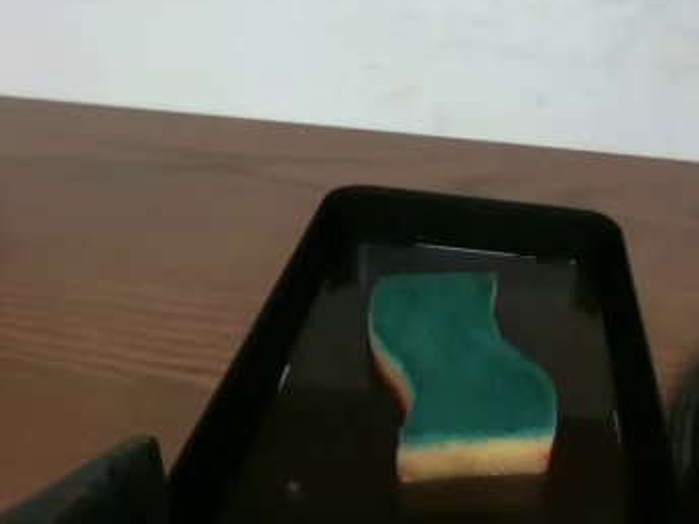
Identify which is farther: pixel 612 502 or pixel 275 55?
pixel 275 55

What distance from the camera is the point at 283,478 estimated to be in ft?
0.967

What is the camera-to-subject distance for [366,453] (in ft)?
0.995

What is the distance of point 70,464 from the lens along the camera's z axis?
0.308 m

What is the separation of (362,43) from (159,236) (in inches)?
9.26

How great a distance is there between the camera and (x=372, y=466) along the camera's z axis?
29.8cm

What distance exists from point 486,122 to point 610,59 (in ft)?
0.381

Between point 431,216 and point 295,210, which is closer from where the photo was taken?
point 431,216

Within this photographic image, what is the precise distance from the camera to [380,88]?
1.885 feet

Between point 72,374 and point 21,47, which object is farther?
point 21,47

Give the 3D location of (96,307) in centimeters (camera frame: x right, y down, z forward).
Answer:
(-14.4, 2.6, 40.1)

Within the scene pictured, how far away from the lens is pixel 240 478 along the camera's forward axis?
0.972 ft

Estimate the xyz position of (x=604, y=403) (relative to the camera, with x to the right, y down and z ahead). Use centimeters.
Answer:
(12.9, 7.1, 32.3)

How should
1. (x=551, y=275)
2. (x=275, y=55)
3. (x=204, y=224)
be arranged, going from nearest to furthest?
(x=551, y=275), (x=204, y=224), (x=275, y=55)

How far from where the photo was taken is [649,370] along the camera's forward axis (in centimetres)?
28.8

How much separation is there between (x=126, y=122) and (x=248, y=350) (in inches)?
15.34

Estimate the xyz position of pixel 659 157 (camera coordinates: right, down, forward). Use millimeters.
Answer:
(280, -95, 565)

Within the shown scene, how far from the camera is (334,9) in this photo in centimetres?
54.6

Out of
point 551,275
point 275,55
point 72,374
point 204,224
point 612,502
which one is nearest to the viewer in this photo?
point 612,502

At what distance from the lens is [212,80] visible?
0.615 metres

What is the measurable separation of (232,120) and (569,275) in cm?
36.4

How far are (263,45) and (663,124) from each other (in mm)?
356

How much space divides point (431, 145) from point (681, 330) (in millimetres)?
286
